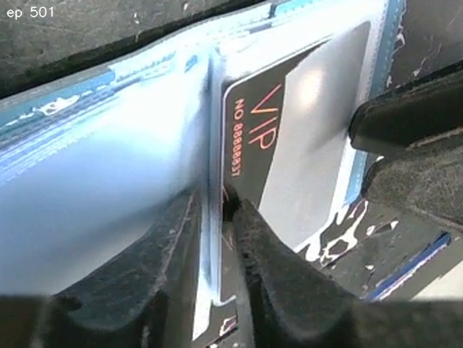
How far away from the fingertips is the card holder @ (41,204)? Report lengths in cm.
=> 5.6
